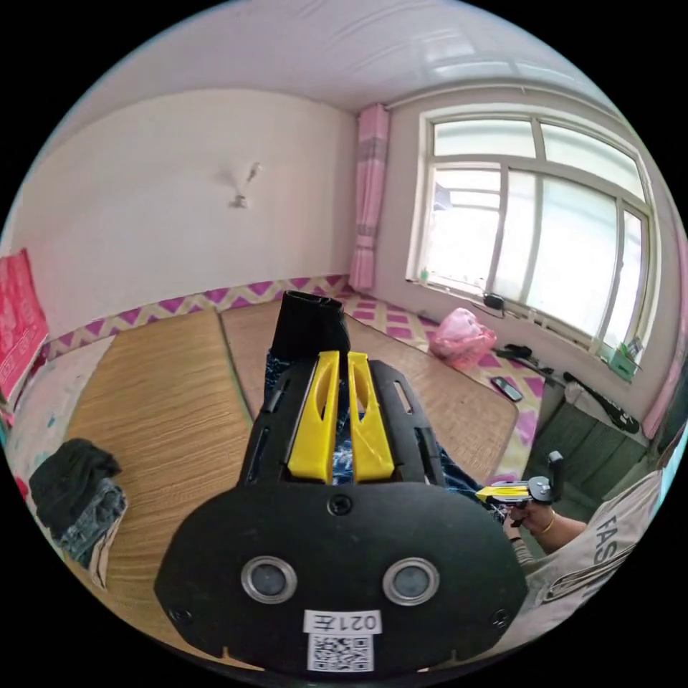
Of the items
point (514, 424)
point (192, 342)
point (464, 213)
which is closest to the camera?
point (514, 424)

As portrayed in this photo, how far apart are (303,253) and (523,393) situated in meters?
1.846

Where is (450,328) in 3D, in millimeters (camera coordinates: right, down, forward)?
(555, -120, 991)

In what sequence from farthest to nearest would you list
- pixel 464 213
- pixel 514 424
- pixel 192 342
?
pixel 464 213 > pixel 192 342 > pixel 514 424

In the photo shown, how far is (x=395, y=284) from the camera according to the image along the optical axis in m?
1.683

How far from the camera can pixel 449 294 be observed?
1335 mm

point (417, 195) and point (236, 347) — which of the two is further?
point (417, 195)

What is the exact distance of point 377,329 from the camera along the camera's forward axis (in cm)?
123.0

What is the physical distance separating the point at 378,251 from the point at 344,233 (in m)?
0.386

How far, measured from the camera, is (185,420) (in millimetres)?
494

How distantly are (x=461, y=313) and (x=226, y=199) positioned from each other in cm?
173.7

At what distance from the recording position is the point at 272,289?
1.606 m

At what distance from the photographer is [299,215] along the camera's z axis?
1437 millimetres

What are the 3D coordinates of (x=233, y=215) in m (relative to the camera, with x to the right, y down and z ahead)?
(-0.827, -0.992, 1.145)

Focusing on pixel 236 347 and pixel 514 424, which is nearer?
pixel 514 424

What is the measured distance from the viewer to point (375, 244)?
170.4cm

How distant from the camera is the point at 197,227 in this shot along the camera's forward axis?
3.401 ft

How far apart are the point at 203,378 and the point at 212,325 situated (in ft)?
1.890

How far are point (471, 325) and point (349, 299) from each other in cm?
112.1

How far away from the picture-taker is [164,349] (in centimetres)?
81.2

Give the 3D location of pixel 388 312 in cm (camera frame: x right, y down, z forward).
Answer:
(33.1, -29.8, 153.7)

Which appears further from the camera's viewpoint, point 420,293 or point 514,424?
point 420,293

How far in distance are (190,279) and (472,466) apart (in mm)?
1865
